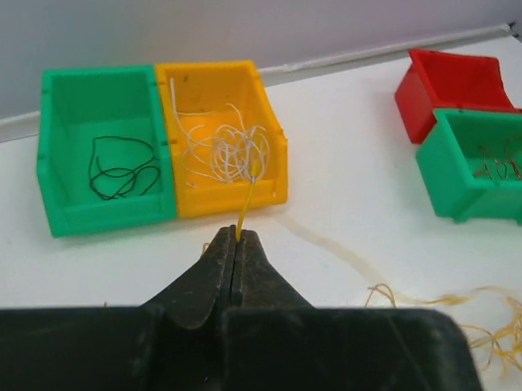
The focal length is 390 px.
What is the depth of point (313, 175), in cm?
49.0
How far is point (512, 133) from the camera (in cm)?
50.6
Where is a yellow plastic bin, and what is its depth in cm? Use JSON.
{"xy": [210, 89], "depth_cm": 48.7}
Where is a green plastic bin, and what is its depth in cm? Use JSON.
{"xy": [102, 127], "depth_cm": 47.9}
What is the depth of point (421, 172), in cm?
51.7
